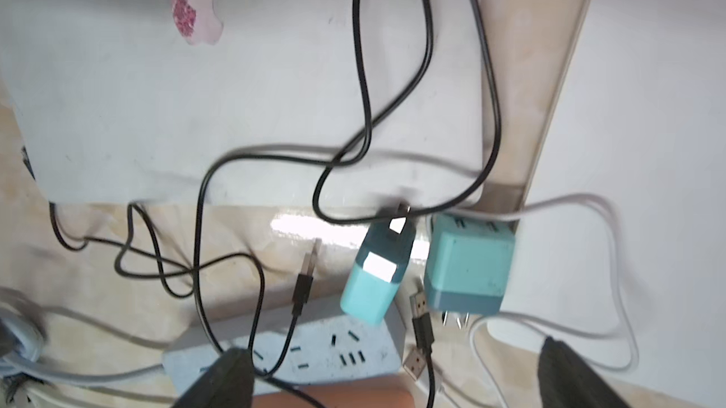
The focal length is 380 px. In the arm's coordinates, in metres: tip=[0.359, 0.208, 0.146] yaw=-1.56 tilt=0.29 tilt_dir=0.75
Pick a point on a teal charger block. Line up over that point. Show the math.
Teal charger block: at (471, 247)
Where the gripper would land: (440, 199)
Error right in the image ≈ 0.018 m
Error up in the image ≈ -0.019 m
Image right, in the arm's axes = (cos(yaw), sin(yaw)) = (cos(-1.56), sin(-1.56)) = (0.011, -1.000)
Image up, in the arm's axes = (-sin(yaw), cos(yaw)) = (1.000, 0.011)
Move = error right × image right + error up × image up = 0.018 × (0.011, -1.000) + (-0.019) × (1.000, 0.011) = (-0.019, -0.018) m
Goal = tip + move = (0.359, 0.208) + (-0.019, -0.018) = (0.340, 0.190) m
Distance to move = √((-0.019)² + (-0.018)²) = 0.026 m
Lined up to begin with (within 0.02 m)? 0.026 ≥ 0.02, so no
